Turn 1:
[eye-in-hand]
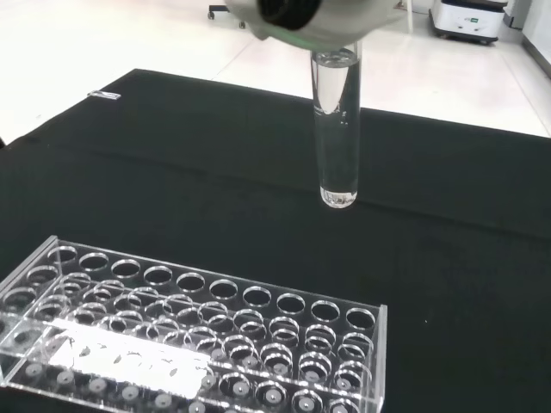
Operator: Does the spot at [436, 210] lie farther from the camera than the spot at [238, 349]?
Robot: Yes.
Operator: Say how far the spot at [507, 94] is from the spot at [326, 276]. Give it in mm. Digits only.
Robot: 2860
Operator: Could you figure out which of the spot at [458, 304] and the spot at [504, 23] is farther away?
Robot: spot at [504, 23]
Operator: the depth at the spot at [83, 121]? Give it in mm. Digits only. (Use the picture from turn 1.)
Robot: 735
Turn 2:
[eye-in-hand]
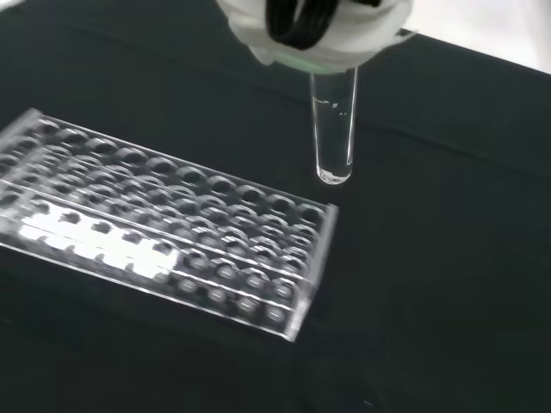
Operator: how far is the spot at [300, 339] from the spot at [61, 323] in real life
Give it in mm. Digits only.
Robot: 168
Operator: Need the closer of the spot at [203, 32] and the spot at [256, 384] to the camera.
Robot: spot at [256, 384]
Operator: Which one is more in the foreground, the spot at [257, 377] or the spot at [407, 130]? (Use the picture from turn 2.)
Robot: spot at [257, 377]
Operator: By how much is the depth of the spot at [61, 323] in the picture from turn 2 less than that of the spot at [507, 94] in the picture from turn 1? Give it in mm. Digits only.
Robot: 2613
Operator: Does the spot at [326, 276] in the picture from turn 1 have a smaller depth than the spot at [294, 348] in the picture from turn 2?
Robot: No.
